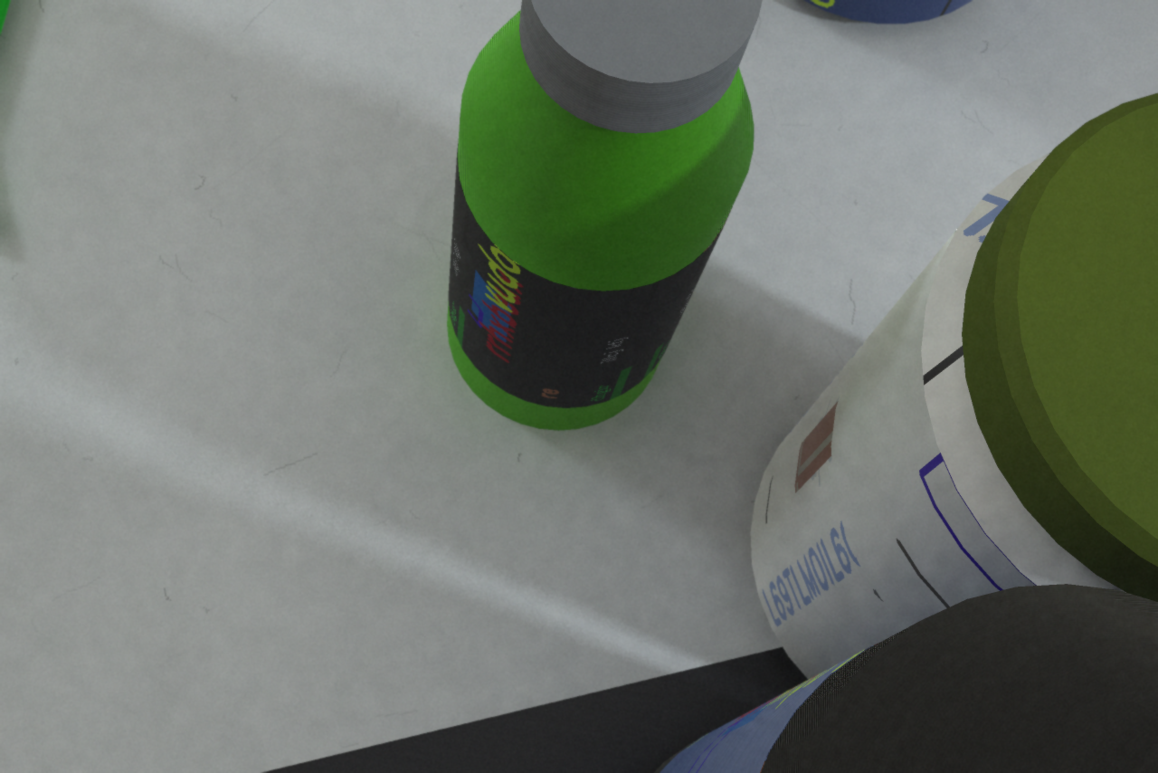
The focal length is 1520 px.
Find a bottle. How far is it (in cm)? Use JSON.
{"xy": [592, 196], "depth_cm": 21.0}
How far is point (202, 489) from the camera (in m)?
0.29
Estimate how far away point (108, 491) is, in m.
0.29
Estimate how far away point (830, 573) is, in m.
0.24
